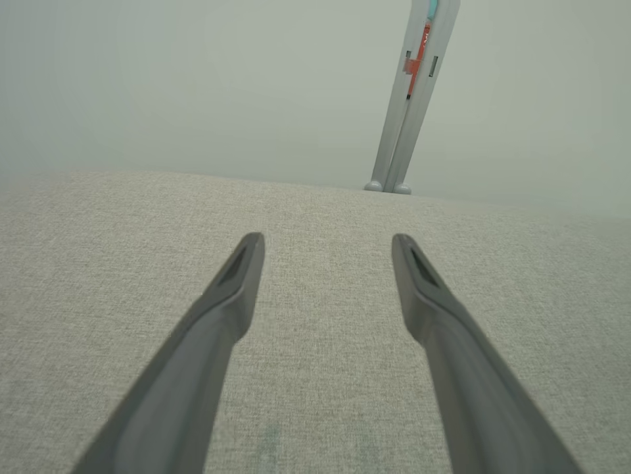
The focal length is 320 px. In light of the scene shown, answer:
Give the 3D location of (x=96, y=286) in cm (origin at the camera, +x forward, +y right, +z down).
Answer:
(22.6, -15.6, 3.5)

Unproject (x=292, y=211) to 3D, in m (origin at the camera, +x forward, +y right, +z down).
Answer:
(0.334, -0.024, -0.027)

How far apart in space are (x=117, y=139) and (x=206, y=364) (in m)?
0.733

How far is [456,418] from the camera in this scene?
62 millimetres

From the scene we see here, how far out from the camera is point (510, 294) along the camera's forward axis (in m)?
0.264

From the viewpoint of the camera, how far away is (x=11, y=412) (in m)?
0.158

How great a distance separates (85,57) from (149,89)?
0.388ft

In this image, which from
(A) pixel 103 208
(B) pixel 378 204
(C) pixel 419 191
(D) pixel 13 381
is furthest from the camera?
(C) pixel 419 191

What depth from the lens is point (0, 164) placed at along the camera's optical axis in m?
0.677

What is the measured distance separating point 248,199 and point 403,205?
0.590ft

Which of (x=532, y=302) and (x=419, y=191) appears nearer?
(x=532, y=302)

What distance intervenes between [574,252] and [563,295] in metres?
0.094

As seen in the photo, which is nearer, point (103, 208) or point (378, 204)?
point (103, 208)

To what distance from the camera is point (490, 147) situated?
2.209ft

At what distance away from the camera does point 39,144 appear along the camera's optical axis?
652 mm

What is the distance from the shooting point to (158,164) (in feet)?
2.240

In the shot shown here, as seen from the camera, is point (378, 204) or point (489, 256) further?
point (378, 204)

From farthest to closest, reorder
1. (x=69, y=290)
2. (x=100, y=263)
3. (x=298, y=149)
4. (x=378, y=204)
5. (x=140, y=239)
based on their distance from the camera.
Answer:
1. (x=298, y=149)
2. (x=378, y=204)
3. (x=140, y=239)
4. (x=100, y=263)
5. (x=69, y=290)

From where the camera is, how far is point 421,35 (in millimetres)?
545

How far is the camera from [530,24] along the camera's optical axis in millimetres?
534

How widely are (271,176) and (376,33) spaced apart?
0.343 metres

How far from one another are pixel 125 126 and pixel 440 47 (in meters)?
0.626

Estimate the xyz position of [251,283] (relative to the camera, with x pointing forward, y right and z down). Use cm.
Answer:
(8.8, -1.7, 1.3)
